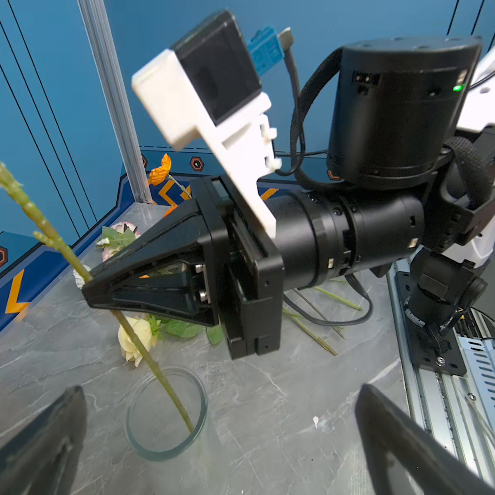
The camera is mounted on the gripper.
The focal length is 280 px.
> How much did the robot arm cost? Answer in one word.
Unknown
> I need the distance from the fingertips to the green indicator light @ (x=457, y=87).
0.157 metres
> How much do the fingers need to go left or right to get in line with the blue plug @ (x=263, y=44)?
right 0.019 metres
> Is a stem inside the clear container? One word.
Yes
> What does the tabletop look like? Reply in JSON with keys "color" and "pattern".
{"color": "grey", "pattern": "marbled"}
